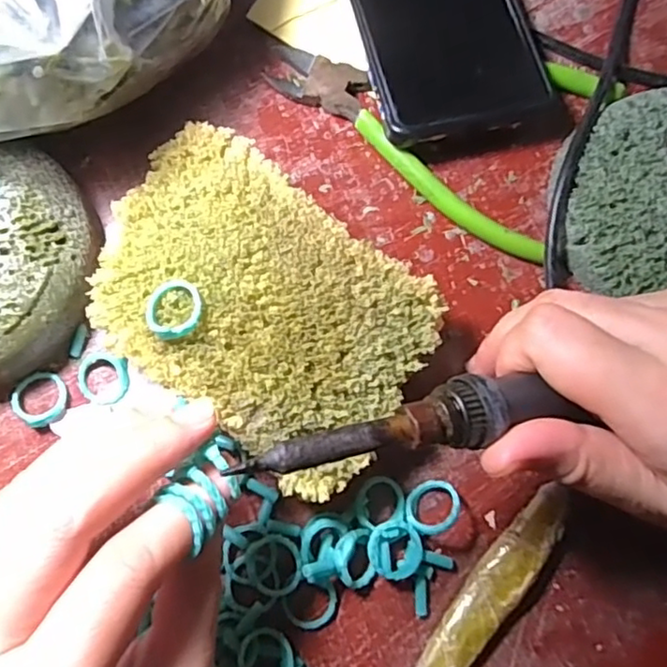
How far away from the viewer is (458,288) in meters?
0.278

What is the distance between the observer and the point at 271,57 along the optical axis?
27.8 centimetres

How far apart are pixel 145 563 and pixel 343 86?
0.211m

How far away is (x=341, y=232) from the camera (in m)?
0.232

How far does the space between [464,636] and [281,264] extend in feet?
0.515

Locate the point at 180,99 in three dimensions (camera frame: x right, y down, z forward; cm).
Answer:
(-7.3, -11.1, 27.1)

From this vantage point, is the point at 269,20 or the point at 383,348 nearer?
the point at 383,348

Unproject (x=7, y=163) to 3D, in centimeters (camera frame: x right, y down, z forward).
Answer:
(-13.1, -6.8, 22.5)

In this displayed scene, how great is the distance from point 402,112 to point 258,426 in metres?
0.145

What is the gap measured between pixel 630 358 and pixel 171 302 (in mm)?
152

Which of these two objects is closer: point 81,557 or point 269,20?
point 81,557

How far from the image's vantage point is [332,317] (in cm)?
22.7

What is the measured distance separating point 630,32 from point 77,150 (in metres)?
0.276

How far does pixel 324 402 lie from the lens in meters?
0.226

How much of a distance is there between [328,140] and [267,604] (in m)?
0.199

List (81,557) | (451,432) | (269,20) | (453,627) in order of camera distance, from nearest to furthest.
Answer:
(81,557) < (451,432) < (453,627) < (269,20)

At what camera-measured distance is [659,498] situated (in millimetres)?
204

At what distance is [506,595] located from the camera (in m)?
0.254

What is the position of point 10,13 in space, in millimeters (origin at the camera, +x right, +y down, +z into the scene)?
(-100, -99, 168)

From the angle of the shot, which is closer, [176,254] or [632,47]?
[176,254]

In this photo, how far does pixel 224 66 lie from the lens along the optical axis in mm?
276

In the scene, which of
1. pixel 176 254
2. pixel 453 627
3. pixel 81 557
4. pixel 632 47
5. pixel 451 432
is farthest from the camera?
pixel 632 47

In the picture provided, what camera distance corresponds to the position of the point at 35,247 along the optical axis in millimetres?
224
